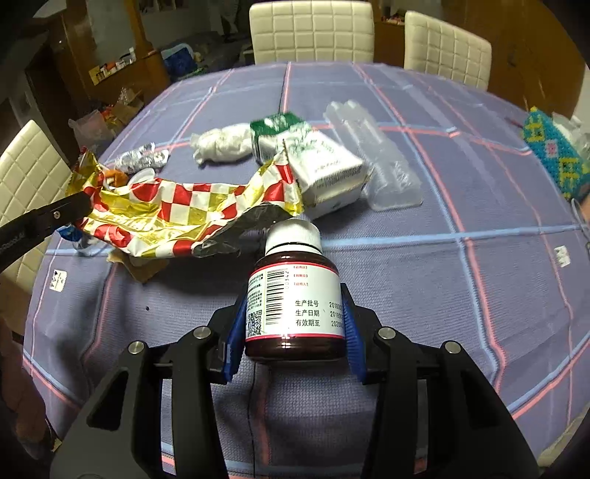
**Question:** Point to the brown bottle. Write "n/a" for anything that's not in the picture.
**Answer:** x=295, y=306

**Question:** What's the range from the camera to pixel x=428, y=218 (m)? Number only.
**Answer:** 0.164

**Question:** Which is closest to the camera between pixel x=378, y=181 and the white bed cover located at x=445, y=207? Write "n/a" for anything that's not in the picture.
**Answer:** n/a

